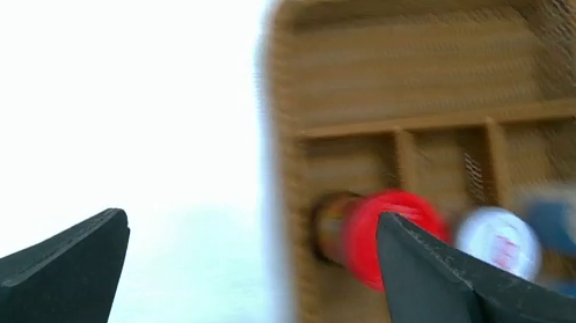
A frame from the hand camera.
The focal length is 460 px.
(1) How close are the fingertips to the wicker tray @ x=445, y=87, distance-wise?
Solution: approximately 13.9 in
